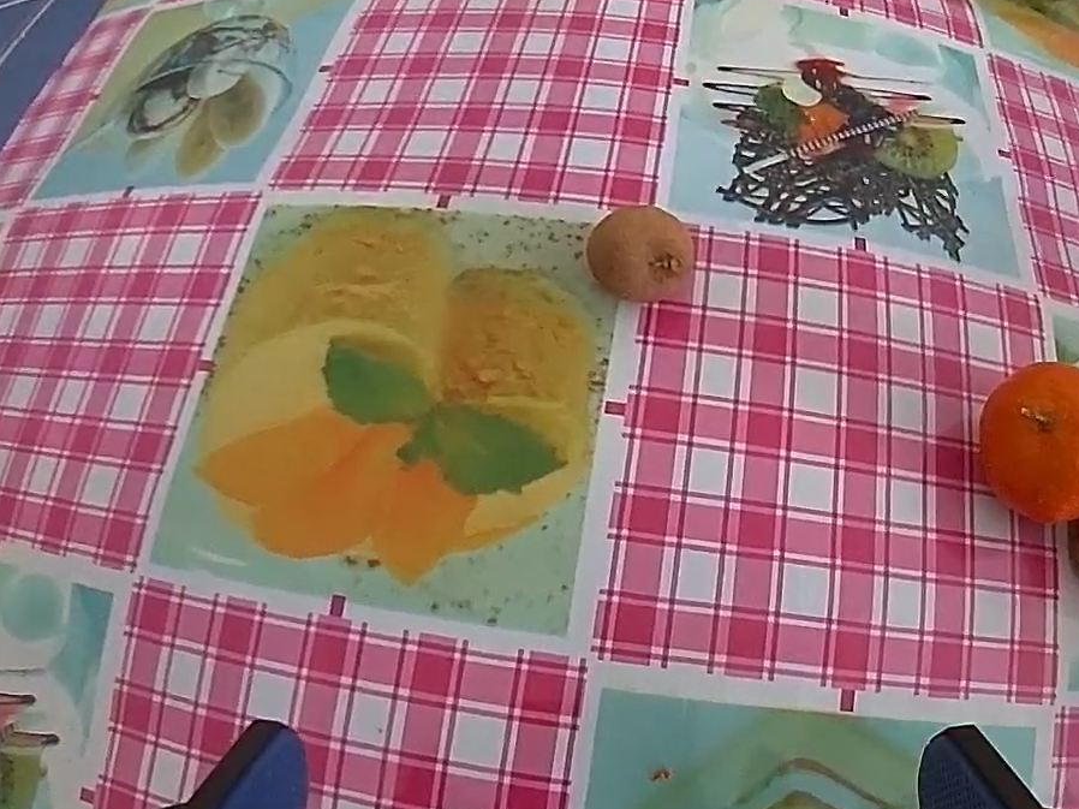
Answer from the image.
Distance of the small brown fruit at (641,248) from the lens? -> 172 millimetres.
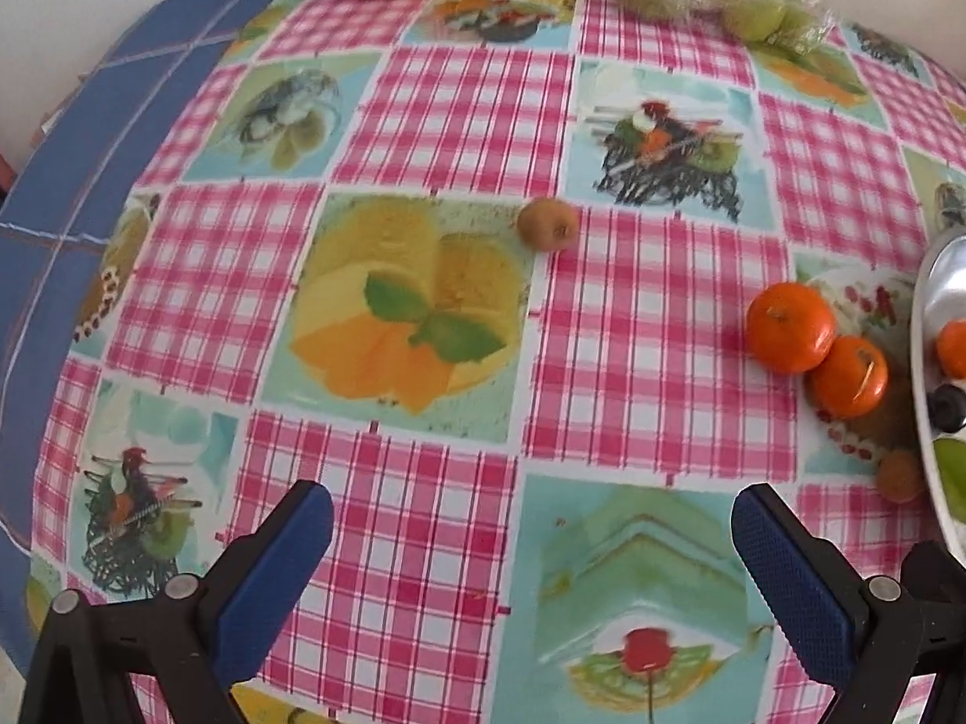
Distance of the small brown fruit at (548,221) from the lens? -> 200 millimetres.
